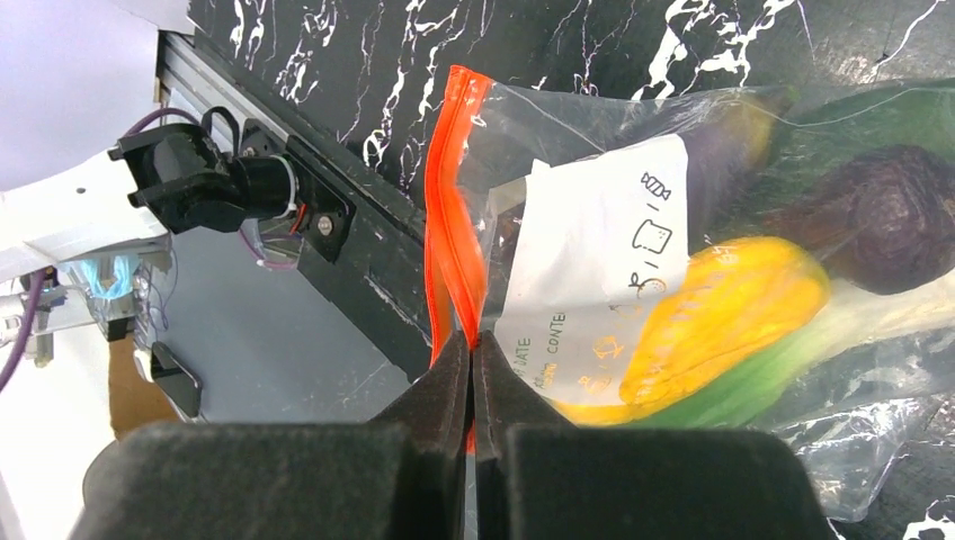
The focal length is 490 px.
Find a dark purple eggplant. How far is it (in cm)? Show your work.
Pixel: (873, 219)
Endpoints: (860, 154), (860, 287)
Span in pixels = 287 - 154 = 133 px
Actual span: about 6.6 cm
Distance = focal length * actual span / span in pixels = 490 * 6.6 / 133 = 24.3 cm
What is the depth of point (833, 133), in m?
0.243
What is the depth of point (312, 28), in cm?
46.0
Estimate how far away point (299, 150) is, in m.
0.504
